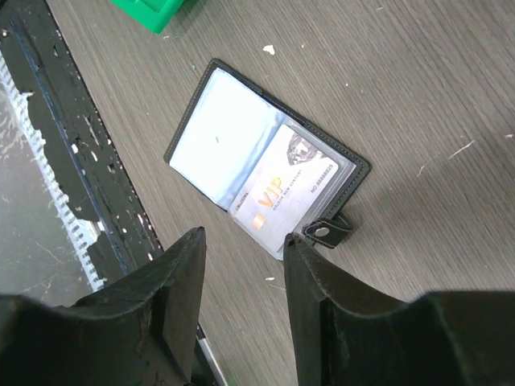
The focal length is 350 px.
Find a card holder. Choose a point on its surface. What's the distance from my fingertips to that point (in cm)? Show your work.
Where the fingertips would meet: at (243, 239), depth ≈ 14.9 cm
Card holder: at (257, 158), depth ≈ 27.4 cm
Ahead = object depth - fingertip depth = 27.4 - 14.9 = 12.5 cm
Right of the fingertips ≈ 0.9 cm
Down from the fingertips ≈ -4.8 cm
Total distance = √(ahead² + right² + down²) = √(12.5² + 0.9² + (-4.8)²) = 13.4 cm
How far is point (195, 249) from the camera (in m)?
0.122
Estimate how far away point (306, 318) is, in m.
0.089
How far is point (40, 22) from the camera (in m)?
0.394
